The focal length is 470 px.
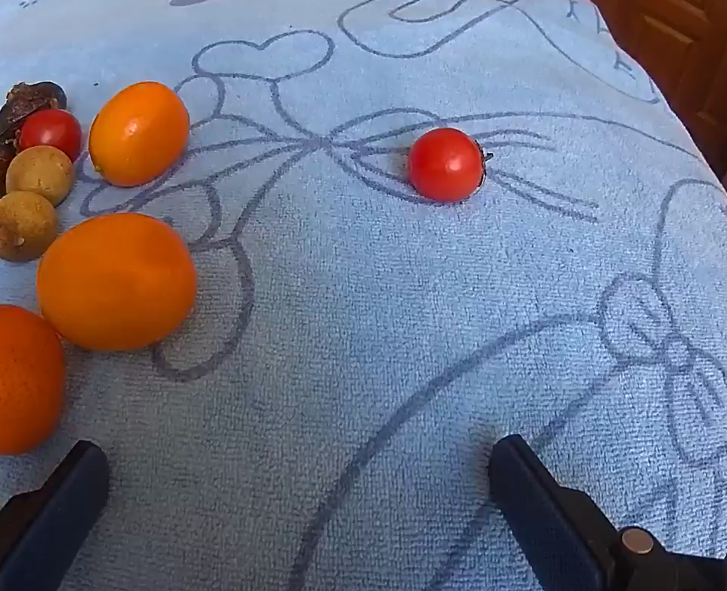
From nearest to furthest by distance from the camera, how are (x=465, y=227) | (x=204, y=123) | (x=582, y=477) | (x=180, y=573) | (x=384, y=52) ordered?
(x=180, y=573)
(x=582, y=477)
(x=465, y=227)
(x=204, y=123)
(x=384, y=52)

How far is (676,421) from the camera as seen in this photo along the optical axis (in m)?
0.122

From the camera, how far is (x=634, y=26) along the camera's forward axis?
907 mm

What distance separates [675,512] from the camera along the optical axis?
103 millimetres

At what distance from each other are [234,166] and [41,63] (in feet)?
0.641

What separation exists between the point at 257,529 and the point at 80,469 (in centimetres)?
4.3

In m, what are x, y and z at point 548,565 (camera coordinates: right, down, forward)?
(0.039, 0.053, 0.077)

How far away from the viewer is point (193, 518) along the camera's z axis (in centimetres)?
9.5

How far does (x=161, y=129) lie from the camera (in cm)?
14.8

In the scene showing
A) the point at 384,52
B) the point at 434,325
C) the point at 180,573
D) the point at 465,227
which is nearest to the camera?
the point at 180,573

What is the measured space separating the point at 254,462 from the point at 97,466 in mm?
38

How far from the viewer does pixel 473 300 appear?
14.3 centimetres

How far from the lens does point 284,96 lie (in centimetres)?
20.1

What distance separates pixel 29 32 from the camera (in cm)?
26.4

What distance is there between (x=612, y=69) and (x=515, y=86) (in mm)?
116

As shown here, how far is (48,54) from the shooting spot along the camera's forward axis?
0.759ft

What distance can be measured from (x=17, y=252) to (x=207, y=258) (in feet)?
0.227

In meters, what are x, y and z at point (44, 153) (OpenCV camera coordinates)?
(-0.118, -0.056, 0.140)

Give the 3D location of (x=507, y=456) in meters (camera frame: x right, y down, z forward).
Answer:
(0.035, 0.037, 0.101)

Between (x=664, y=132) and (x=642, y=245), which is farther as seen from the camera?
(x=664, y=132)

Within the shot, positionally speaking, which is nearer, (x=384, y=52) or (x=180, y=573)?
(x=180, y=573)

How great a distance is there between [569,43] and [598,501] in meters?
0.305

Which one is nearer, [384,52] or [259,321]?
[259,321]
